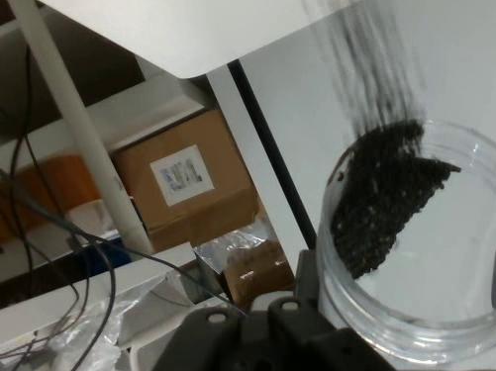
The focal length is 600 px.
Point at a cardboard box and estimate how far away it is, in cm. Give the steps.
Location: (185, 177)
Edge pixels: (165, 132), (212, 237)
Size in pixels = √((212 - 165)² + (237 - 132)²) = 115 px
True size ≈ 22.2 cm
Distance = focal length · true size / size in pixels = 600 · 22.2 / 115 = 115.8 cm
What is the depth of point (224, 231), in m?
1.150
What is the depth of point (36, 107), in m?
1.244
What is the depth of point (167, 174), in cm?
115.4
